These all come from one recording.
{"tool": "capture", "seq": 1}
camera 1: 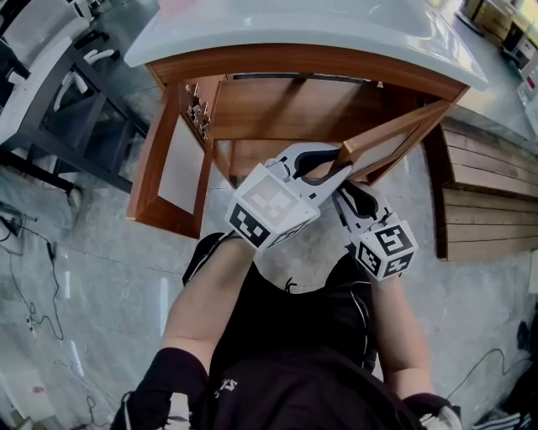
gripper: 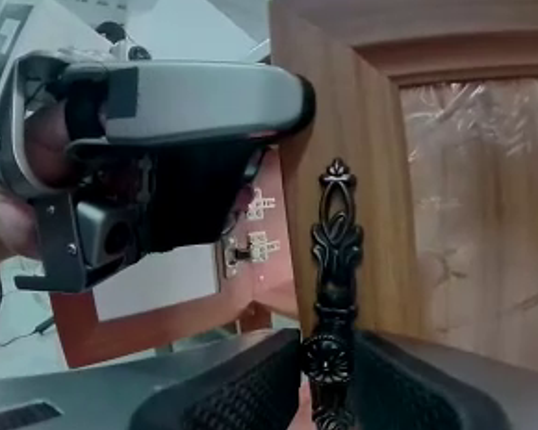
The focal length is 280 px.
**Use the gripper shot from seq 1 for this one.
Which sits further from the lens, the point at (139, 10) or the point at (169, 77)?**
point at (139, 10)

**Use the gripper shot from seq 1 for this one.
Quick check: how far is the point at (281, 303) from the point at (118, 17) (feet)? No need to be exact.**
13

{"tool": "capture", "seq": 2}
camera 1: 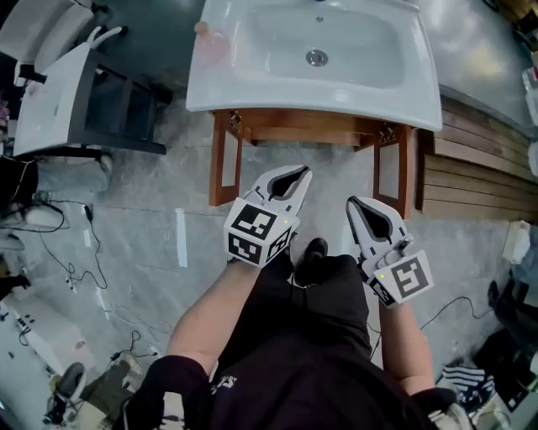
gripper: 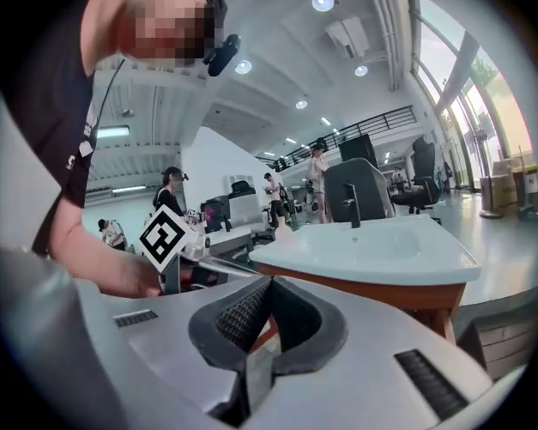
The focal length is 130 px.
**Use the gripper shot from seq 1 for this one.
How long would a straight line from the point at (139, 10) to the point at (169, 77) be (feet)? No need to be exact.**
12

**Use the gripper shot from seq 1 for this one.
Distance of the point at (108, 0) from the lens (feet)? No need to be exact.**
8

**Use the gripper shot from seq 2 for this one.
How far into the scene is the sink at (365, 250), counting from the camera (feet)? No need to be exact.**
1

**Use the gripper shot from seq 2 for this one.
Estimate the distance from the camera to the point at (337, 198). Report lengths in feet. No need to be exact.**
3

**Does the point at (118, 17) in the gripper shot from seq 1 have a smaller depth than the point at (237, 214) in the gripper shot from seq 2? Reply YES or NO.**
NO

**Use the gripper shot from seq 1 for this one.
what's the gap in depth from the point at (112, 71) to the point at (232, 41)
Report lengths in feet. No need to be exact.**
13

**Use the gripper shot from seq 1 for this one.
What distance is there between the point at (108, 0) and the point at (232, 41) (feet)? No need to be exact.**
7

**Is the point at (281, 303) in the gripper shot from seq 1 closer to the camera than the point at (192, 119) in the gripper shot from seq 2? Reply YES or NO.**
YES

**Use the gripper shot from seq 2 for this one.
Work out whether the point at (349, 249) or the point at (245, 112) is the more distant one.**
point at (245, 112)

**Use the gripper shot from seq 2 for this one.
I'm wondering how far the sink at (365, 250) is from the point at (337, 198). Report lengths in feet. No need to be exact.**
2

